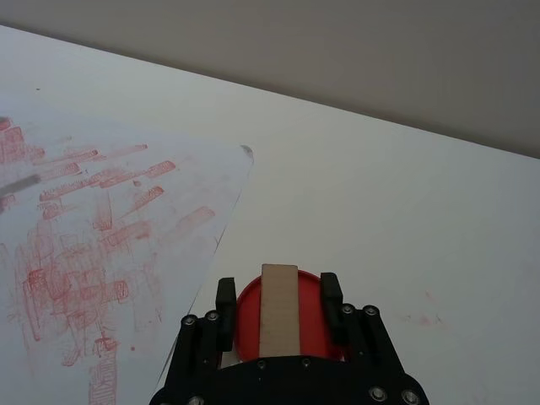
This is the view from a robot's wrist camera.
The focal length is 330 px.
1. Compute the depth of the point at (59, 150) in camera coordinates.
approx. 26.6 centimeters
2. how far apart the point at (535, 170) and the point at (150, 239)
approx. 31.3 centimeters
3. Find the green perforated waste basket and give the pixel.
I can't tell, because I don't see any green perforated waste basket.
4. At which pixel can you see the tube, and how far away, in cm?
I don't see any tube in this image.
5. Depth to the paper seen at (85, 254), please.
approx. 20.9 centimeters
